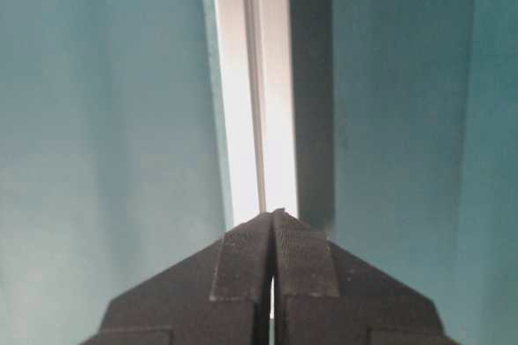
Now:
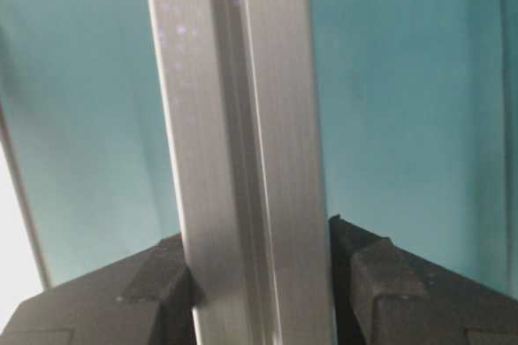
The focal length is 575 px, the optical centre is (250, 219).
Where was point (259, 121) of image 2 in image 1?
moved
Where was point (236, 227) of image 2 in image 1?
moved
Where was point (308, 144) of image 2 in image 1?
moved
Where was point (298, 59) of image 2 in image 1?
moved
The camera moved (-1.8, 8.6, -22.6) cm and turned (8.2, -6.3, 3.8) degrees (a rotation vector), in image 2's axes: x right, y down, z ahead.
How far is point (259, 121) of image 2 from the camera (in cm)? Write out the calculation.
Same point in image 1: it moved, so can't triangulate
Estimated depth ≈ 10.4 cm
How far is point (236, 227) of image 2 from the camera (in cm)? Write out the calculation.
Same point in image 1: it moved, so can't triangulate
Estimated depth ≈ 10.8 cm
